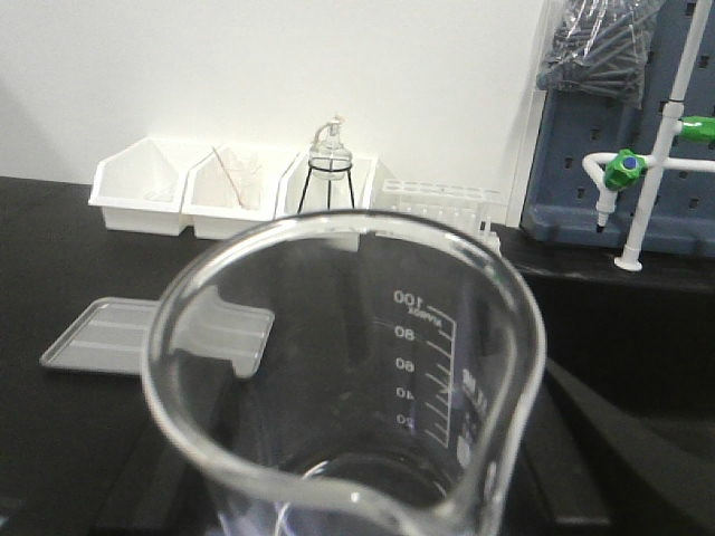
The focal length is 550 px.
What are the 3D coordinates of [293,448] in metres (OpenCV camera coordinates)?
(-0.015, 0.046, 0.128)

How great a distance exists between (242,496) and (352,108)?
1038 mm

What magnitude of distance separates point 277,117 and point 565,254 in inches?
23.78

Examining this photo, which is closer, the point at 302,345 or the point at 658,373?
the point at 302,345

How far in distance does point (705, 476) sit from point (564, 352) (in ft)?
3.182

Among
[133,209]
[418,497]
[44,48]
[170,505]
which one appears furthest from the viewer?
[44,48]

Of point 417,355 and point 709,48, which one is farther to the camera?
point 709,48

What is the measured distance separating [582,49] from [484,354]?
3.098 ft

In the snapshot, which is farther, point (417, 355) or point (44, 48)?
point (44, 48)

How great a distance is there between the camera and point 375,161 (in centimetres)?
108.4

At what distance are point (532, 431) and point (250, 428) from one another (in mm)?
57

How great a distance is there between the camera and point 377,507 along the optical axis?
7.1cm

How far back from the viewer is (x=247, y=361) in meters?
0.121

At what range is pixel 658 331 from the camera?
0.944 metres

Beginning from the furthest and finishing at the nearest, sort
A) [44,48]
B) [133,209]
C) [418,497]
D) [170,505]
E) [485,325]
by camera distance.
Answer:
1. [44,48]
2. [133,209]
3. [418,497]
4. [485,325]
5. [170,505]

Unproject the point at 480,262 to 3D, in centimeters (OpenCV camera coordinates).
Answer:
(2.4, 0.3, 10.7)

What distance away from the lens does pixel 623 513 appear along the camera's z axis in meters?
0.078

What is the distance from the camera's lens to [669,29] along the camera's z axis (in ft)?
3.039

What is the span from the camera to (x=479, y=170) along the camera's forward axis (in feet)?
3.592

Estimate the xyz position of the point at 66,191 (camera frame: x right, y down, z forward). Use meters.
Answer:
(-0.590, -0.119, 1.130)

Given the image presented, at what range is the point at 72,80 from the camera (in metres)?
1.097

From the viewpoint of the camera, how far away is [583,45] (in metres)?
0.911

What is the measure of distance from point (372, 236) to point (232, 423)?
0.047m
